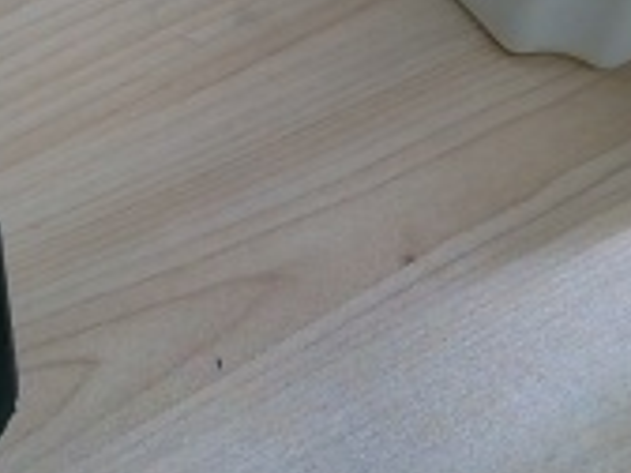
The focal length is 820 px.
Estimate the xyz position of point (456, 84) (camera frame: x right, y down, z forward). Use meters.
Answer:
(0.033, -0.036, 0.193)

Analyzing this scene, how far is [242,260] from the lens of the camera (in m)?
0.173

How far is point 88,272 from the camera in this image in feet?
0.570

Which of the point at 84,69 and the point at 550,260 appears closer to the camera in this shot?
the point at 550,260

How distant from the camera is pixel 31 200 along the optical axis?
184 millimetres

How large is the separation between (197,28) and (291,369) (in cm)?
9.6

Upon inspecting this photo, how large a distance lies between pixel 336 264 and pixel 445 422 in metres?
0.039

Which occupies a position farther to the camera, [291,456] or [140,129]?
[140,129]

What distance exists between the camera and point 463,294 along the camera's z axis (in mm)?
166

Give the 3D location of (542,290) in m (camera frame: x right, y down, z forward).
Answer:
(0.046, 0.011, 0.165)

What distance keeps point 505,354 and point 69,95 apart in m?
0.120

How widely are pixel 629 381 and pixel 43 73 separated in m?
0.152

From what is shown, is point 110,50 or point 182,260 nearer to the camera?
point 182,260

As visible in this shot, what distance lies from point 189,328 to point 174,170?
3.9 cm

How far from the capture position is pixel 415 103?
0.627 feet

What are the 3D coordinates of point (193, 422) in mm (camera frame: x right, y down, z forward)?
(-23, 35, 156)

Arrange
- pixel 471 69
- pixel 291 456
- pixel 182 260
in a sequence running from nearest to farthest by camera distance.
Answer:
pixel 291 456 < pixel 182 260 < pixel 471 69

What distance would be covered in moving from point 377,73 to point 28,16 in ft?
0.312

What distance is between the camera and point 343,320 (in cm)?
16.5

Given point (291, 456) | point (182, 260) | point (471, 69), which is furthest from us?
point (471, 69)

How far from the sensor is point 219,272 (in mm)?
172

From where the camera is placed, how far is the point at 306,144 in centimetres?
18.7

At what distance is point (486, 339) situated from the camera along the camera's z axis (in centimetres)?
16.1
